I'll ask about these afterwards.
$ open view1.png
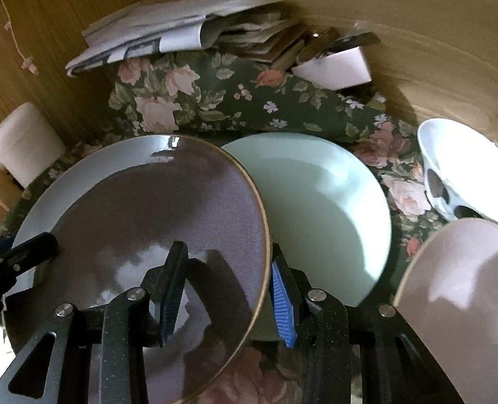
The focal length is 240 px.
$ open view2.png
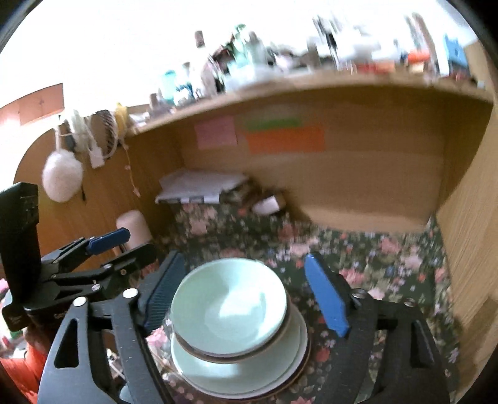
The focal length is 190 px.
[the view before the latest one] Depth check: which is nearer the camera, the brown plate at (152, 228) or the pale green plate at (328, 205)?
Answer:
the brown plate
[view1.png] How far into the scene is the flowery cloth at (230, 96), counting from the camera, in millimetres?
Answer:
approx. 195 mm
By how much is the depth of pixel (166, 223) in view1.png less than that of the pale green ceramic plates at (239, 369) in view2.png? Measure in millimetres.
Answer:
41 mm
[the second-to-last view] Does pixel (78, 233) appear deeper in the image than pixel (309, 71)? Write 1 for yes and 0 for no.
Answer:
0
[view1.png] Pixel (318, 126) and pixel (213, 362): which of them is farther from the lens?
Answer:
pixel (318, 126)
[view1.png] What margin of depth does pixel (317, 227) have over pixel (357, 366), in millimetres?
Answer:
approx. 71 mm
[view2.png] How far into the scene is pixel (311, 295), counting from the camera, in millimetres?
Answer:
approx. 300 mm
